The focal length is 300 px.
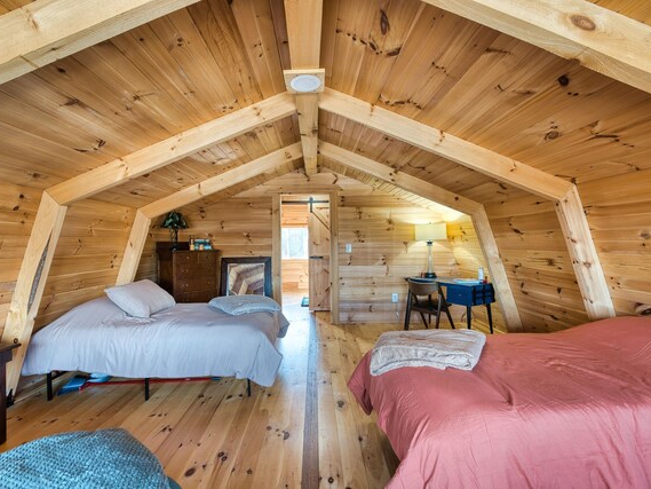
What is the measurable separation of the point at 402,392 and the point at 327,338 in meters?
2.59

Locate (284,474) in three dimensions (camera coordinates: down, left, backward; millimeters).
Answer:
(1285, 234, -1653)

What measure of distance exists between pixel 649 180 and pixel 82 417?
154 inches

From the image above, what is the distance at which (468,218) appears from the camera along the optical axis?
3.83 m

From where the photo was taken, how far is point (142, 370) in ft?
7.43

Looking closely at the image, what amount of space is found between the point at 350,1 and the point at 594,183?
1842 millimetres

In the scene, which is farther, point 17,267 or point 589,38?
point 17,267

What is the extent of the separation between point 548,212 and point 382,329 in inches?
105

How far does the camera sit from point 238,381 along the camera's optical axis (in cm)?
276

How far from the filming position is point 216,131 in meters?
2.26

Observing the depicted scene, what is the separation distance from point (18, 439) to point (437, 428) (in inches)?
102

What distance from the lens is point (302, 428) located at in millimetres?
2064

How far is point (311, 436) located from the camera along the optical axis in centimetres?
198

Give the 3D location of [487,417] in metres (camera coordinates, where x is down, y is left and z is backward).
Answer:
(0.70, -0.65, -1.22)

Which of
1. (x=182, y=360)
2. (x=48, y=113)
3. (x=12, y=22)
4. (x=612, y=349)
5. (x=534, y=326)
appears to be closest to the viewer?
(x=12, y=22)

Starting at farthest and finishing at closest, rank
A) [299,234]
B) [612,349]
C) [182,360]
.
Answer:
[299,234]
[182,360]
[612,349]

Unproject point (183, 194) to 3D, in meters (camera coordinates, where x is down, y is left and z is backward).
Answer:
(-0.58, 1.65, -3.38)

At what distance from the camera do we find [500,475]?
116 cm

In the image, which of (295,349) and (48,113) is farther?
(295,349)

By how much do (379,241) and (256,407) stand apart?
300cm

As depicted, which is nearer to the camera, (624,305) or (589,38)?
(589,38)

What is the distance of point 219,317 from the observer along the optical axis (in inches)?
102

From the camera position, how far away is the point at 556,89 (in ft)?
4.71
